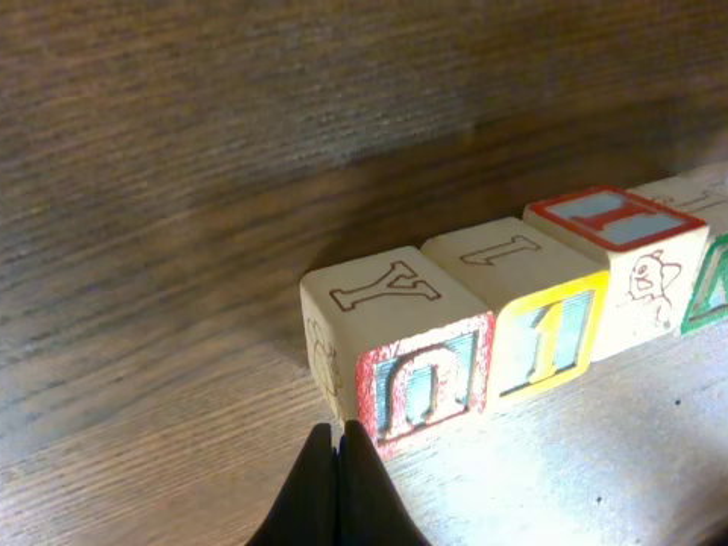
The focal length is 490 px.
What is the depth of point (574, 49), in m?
0.111
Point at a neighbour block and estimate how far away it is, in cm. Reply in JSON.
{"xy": [396, 323], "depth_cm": 9.1}
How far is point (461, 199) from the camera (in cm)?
11.8
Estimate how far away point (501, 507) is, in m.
0.197
